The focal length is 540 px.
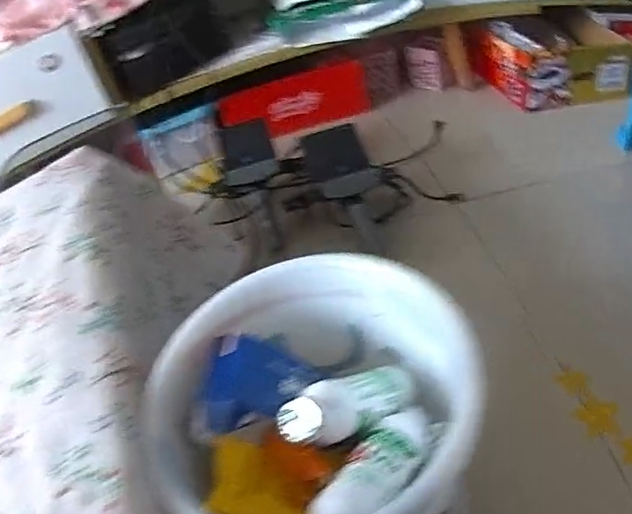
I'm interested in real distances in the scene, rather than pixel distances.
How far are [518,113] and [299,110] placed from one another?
1.392 ft

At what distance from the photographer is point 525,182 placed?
85.3cm

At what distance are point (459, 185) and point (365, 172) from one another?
202 millimetres

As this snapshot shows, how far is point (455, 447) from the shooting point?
0.236 metres

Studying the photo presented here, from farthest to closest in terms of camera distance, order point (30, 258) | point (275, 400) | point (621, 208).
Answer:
point (621, 208)
point (30, 258)
point (275, 400)

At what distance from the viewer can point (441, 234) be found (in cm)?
79.4

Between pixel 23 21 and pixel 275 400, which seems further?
pixel 23 21

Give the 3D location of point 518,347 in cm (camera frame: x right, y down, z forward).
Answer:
(24.8, 10.1, 62.9)

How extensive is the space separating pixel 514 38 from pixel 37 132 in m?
0.870

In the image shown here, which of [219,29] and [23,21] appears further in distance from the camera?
[219,29]

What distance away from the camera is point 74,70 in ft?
2.638

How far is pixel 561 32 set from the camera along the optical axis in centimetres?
98.3

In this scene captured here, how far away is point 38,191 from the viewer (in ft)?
1.624

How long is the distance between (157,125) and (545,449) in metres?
0.820

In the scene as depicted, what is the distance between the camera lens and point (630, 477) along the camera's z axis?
48.1cm

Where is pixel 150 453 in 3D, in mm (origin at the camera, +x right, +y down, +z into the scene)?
(-91, 103, 270)

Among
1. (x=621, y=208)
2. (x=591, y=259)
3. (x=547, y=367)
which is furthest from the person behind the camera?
(x=621, y=208)

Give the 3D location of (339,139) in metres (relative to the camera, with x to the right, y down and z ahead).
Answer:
(0.033, -0.173, 0.781)

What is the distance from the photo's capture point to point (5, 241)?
1.472 feet

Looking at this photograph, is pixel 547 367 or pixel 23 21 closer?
pixel 547 367

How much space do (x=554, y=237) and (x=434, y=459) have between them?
2.009 ft

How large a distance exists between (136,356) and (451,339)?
0.192 meters

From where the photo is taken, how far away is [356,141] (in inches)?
30.61
